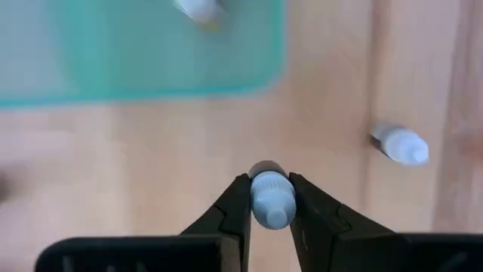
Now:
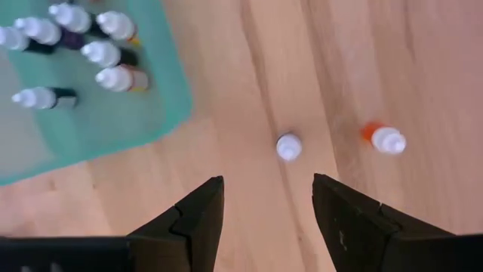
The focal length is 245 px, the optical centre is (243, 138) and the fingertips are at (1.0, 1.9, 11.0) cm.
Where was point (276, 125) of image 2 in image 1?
[374, 114]
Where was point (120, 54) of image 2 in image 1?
out of view
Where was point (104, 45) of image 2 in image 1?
out of view
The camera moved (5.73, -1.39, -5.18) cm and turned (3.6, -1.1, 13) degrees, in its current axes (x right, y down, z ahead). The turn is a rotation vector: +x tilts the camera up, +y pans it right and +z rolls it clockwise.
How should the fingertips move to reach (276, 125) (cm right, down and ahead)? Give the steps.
In image 1: (374, 114)
Lens distortion: small
Without the rotation = (374, 114) rotated by (-3.6, 1.1, -13) degrees = (372, 100)
Parallax in x = 372 - 276 = 96 px
Pixels from centre = 372 - 243 = 129 px
Depth = (focal length * move right - pixels from centre * move ahead) / parallax = (245 * 5.73 - 129 * (-5.18)) / 96 = (1403.85 - (-668.22)) / 96 = 2072.07 / 96 = 21.6 cm
Right of the camera = (x - centre x) * depth / focal length = (276 - 243) * 21.6 / 245 = 2.9 cm
Down from the camera = (y - centre y) * depth / focal length = (125 - 138) * 21.6 / 245 = -1.1 cm
Offset = (right, down, depth) - fingertips = (2.9, -1.1, 21.6) - (1.0, 1.9, 11.0) = (1.9, -3.0, 10.6) cm
Would the fingertips close on that exact spot? no
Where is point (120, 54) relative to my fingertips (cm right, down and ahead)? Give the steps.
In image 1: out of view, so can't triangulate
Depth by eye ~ 19.6 cm
Right of the camera ~ -10.0 cm
Down from the camera ~ -6.8 cm
Offset = (right, down, depth) - fingertips = (-10.0, -6.8, 19.6) - (1.0, 1.9, 11.0) = (-11.0, -8.7, 8.6) cm
Would the fingertips close on that exact spot? no
